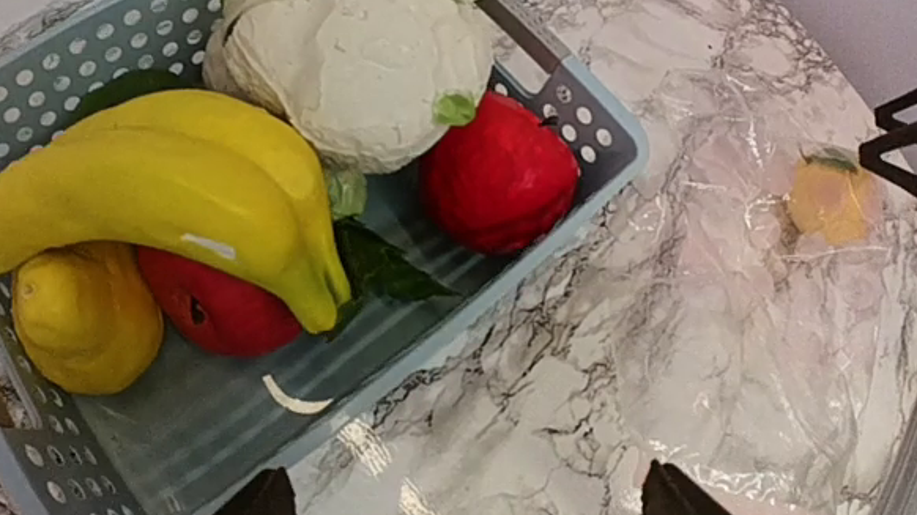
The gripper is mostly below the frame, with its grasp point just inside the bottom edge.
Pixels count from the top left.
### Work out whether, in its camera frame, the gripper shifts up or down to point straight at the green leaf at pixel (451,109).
Up

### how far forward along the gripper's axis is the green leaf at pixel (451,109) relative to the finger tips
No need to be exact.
13 centimetres

